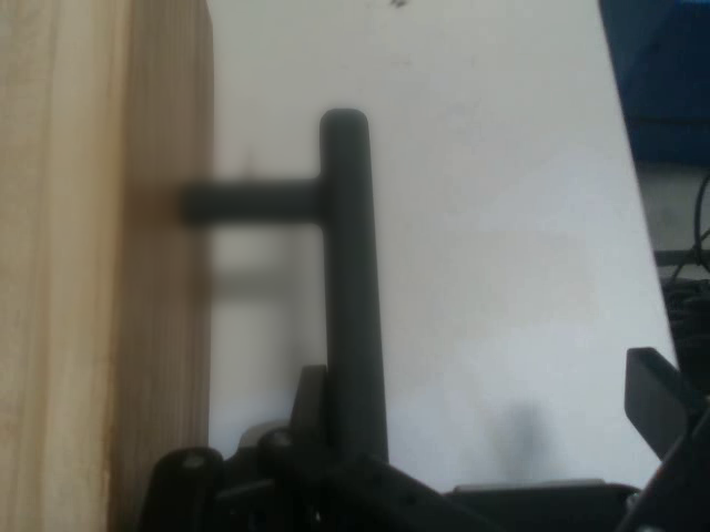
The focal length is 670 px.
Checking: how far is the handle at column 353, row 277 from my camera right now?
about 173 millimetres
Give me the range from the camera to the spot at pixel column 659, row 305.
about 257 millimetres
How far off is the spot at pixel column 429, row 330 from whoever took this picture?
about 253 millimetres
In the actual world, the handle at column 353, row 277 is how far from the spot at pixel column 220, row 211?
about 41 millimetres
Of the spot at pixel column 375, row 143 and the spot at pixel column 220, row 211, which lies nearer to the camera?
the spot at pixel column 220, row 211
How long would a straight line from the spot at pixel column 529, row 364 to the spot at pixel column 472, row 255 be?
about 47 millimetres
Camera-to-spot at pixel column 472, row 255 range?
about 262 millimetres
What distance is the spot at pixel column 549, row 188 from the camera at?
about 271 millimetres
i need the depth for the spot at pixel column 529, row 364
about 250 millimetres
